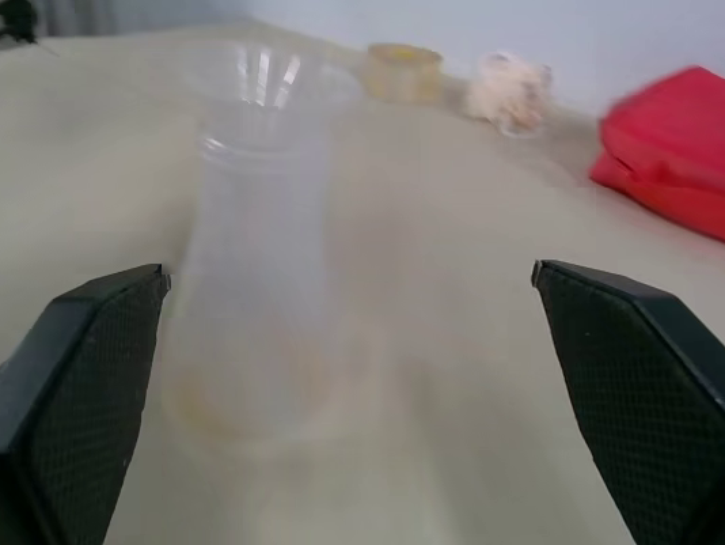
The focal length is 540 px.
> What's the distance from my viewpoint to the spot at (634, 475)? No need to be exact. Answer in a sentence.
The spot at (634, 475) has a depth from the camera of 7 cm.
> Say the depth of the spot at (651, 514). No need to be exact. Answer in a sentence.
Looking through the camera, the spot at (651, 514) is about 7 cm away.
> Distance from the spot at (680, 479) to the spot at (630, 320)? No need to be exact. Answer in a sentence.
The real-world distance between the spot at (630, 320) and the spot at (680, 479) is approximately 2 cm.
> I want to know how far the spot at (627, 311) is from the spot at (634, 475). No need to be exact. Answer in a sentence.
Between the spot at (627, 311) and the spot at (634, 475), the distance is 2 cm.
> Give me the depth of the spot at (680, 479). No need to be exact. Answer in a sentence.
The range from the camera to the spot at (680, 479) is 7 cm.
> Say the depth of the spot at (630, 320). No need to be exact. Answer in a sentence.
The range from the camera to the spot at (630, 320) is 8 cm.
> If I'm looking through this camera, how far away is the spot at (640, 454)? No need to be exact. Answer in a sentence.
The spot at (640, 454) is at a depth of 7 cm.
